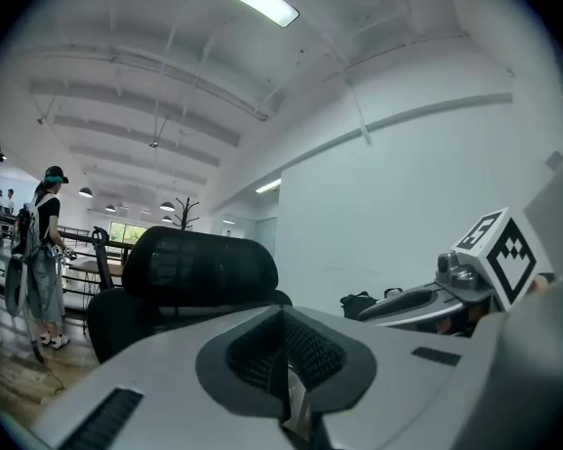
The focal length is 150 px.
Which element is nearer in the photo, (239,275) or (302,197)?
(239,275)

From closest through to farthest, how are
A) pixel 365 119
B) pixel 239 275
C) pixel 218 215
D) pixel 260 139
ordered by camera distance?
pixel 239 275 < pixel 365 119 < pixel 260 139 < pixel 218 215

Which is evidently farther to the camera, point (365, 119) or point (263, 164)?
point (263, 164)

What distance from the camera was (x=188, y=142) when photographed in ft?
10.487

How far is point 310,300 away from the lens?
3.715ft

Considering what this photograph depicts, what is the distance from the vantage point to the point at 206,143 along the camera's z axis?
3285mm

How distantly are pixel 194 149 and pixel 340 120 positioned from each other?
13.061ft

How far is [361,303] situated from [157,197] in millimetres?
7104

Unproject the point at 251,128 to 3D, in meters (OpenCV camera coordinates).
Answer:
(-0.639, -2.071, 2.823)

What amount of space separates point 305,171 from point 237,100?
1.784 m

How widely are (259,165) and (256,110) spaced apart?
1.009 m

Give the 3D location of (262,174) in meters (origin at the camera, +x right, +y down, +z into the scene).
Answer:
(-0.257, -0.709, 1.997)

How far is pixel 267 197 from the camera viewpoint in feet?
14.323

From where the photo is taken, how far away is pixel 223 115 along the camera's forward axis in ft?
8.224

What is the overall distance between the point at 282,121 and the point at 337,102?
3.023ft

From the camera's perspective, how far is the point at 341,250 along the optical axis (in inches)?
40.68

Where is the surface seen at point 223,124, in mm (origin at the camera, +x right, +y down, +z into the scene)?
(-1239, -2197, 2758)

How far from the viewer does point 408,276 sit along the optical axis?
2.201 feet

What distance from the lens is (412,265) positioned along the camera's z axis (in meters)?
0.668

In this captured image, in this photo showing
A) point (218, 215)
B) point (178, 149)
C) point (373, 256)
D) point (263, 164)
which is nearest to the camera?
point (373, 256)

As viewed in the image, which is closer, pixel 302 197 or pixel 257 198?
pixel 302 197

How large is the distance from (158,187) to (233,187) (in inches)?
159.34

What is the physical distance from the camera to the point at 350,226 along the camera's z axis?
101.2 centimetres
